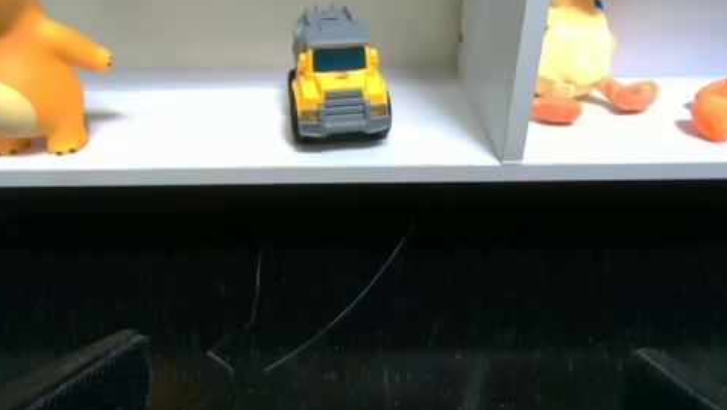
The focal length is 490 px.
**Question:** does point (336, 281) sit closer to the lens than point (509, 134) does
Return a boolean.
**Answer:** false

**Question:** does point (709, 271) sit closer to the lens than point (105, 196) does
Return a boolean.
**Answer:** true

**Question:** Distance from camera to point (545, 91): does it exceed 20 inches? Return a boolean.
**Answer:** false

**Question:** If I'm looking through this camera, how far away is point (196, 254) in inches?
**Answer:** approx. 14.7 inches

